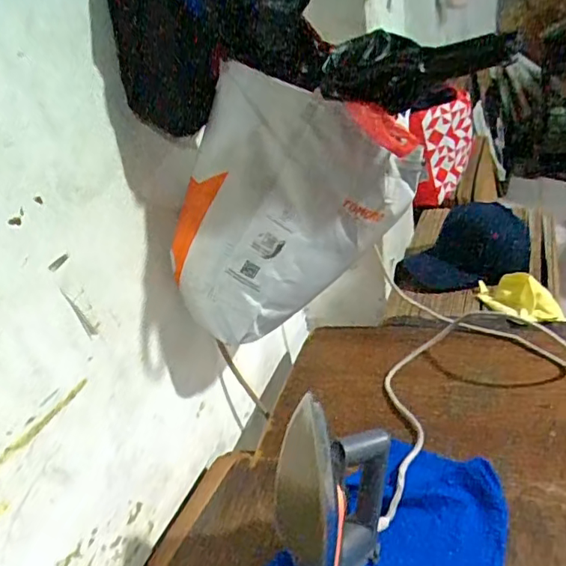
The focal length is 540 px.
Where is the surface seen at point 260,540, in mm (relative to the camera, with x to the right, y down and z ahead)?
(-26, 299, 632)

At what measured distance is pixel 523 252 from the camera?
1.175m

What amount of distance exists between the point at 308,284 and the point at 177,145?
22.9cm

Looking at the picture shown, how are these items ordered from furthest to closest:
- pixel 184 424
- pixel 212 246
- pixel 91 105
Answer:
1. pixel 184 424
2. pixel 212 246
3. pixel 91 105

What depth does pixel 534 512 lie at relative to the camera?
612 millimetres

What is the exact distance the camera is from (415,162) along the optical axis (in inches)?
22.94

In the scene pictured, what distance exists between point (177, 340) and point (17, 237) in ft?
1.106

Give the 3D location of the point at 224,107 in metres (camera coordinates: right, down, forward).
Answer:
(-0.061, -0.184, 0.571)

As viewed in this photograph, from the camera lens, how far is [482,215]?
3.474ft

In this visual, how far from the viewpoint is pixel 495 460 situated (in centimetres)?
67.8

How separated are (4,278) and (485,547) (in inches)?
21.68

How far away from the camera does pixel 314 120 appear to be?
524mm

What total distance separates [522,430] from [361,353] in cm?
27.4

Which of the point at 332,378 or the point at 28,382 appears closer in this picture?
the point at 28,382

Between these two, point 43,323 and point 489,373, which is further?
point 489,373

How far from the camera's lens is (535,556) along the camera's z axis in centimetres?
56.4

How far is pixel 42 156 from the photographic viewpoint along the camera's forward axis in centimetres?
49.9

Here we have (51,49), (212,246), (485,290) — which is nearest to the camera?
(51,49)

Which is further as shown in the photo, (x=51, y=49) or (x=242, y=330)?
(x=242, y=330)

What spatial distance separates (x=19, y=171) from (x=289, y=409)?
0.525 metres

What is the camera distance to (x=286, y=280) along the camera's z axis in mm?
612

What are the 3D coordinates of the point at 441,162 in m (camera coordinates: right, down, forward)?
(0.415, -0.315, 1.426)

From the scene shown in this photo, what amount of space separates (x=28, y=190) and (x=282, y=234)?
0.815ft
